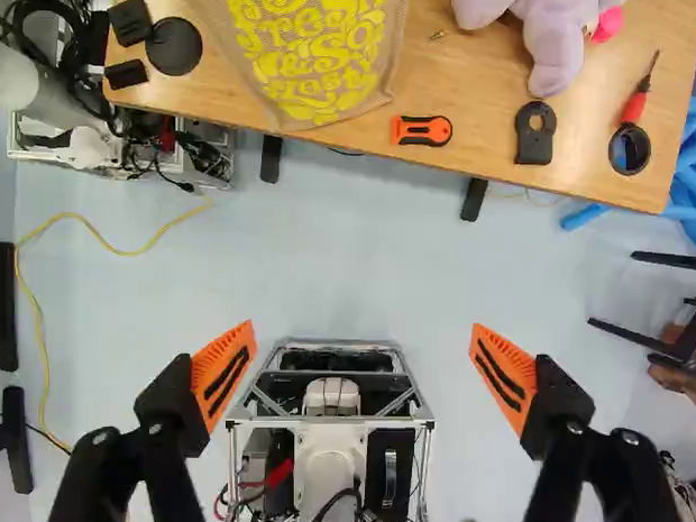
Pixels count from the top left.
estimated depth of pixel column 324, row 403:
29.8 inches
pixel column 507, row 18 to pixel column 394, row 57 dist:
10.6 inches
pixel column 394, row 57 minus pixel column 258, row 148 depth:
-30.4 inches
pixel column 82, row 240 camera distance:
47.4 inches
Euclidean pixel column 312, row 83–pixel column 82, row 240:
55.2 inches
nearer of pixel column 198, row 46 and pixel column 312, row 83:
pixel column 312, row 83
